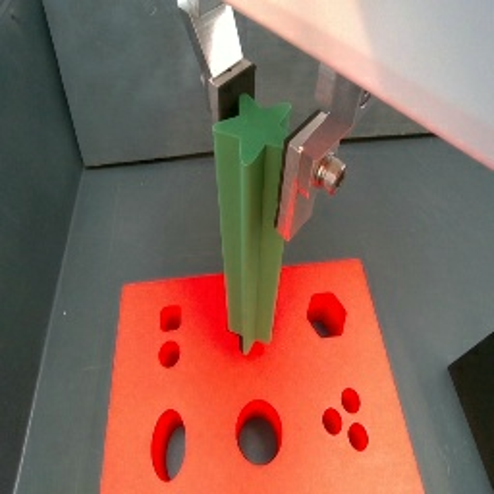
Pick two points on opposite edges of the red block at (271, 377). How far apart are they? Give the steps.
Actual size ≈ 22.8 cm
Edges: (112, 377), (390, 377)
Apparent size = 390 - 112 = 278 px
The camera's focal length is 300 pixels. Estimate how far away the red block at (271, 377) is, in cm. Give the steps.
Distance from the camera = focal length * actual size / apparent size = 300 * 22.8 / 278 = 24.6 cm
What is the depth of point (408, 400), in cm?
28.3
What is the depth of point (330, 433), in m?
0.246
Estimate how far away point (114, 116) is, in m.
0.405
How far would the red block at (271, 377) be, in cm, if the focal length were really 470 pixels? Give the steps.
Distance from the camera = focal length * actual size / apparent size = 470 * 22.8 / 278 = 38.5 cm
